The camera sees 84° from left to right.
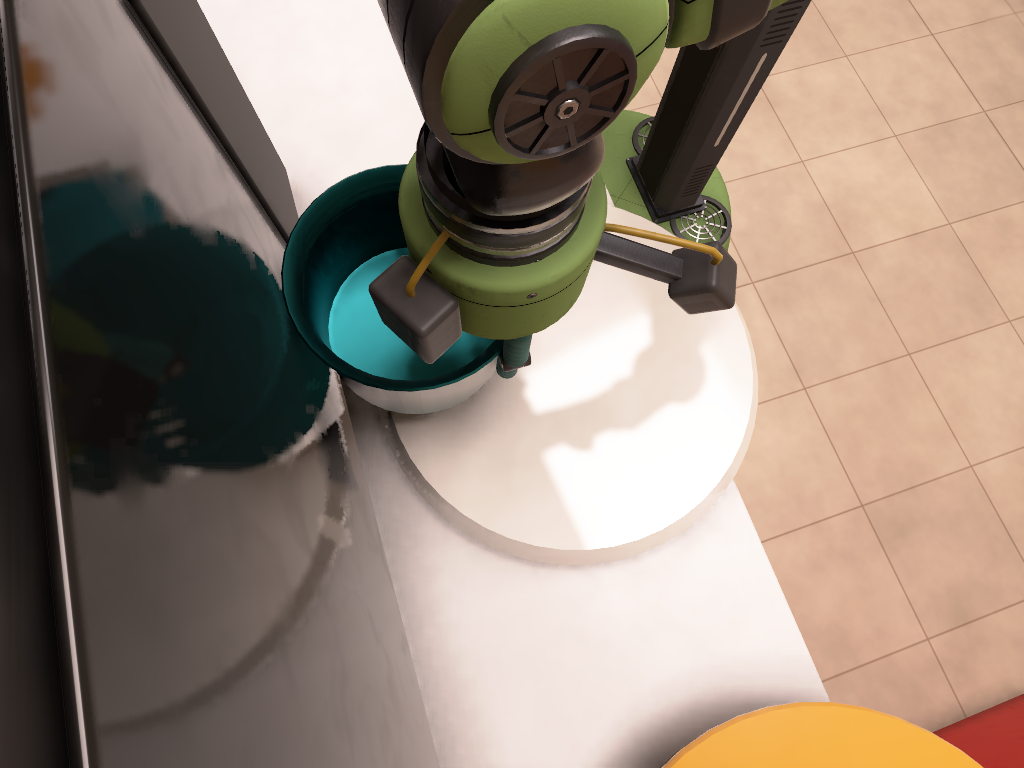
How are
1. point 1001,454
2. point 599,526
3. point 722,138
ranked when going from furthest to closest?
point 1001,454
point 722,138
point 599,526

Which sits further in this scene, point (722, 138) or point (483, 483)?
point (722, 138)

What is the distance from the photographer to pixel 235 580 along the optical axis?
147 millimetres

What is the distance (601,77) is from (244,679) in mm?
164

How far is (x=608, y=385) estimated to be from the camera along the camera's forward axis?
0.43m

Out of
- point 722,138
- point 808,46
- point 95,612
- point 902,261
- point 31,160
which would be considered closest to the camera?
point 95,612

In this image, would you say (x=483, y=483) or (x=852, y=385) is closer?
(x=483, y=483)

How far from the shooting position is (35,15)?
13.4 cm

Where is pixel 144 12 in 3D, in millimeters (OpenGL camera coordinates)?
(-139, 141, -218)

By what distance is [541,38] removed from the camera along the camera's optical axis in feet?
0.39

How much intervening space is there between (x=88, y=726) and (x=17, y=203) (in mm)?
94

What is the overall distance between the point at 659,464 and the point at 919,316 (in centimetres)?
144.1

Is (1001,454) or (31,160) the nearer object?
(31,160)

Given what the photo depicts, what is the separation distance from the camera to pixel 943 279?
151.3cm

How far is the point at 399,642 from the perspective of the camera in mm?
328

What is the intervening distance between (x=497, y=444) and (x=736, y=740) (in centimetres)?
23.0

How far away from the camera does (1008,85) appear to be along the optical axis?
1.71 meters

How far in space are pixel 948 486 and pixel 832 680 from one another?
0.54m

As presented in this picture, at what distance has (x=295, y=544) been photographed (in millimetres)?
202

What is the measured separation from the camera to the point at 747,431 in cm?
42.8

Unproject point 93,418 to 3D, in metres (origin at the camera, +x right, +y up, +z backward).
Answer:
(-0.079, -0.007, -0.109)

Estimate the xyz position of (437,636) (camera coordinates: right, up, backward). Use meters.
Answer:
(-0.051, -0.173, -0.393)

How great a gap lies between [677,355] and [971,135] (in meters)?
1.84
